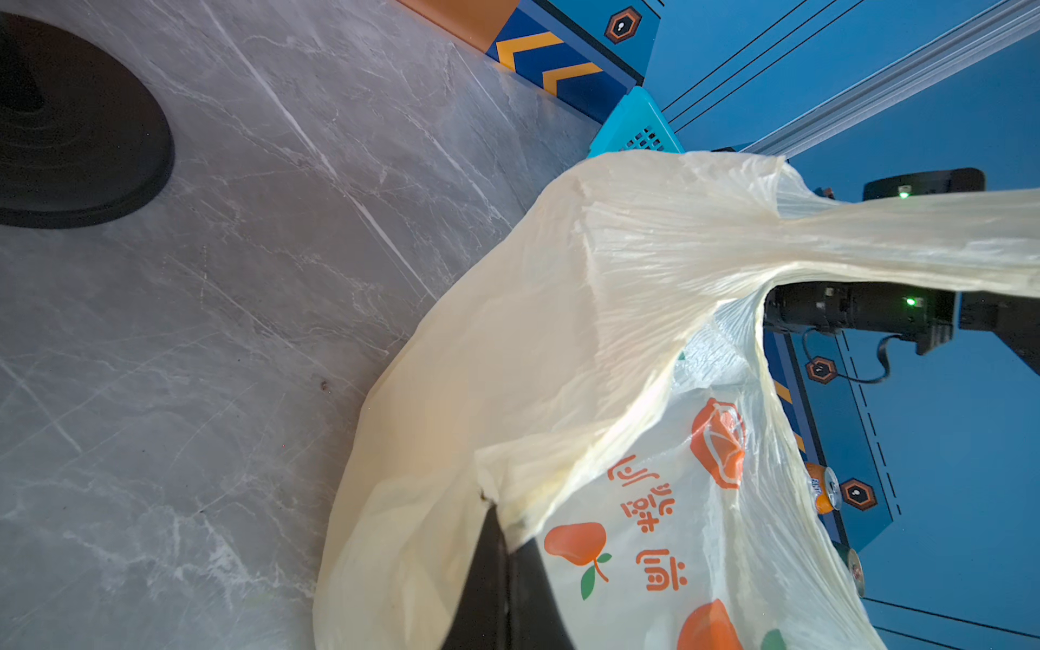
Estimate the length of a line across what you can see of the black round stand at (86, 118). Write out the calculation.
Physical size ≈ 10.8 cm
Opposite edges: (86, 41), (86, 225)
Apparent size = 225 - 41 = 184 px
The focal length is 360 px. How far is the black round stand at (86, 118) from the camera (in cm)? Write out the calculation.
Distance from the camera = focal length · physical size / apparent size = 360 · 10.8 / 184 = 21.1 cm
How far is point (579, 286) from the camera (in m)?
0.13
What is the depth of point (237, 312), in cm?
24.5
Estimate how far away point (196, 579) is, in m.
0.20
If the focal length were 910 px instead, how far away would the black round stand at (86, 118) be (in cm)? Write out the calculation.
Distance from the camera = focal length · physical size / apparent size = 910 · 10.8 / 184 = 53.4 cm
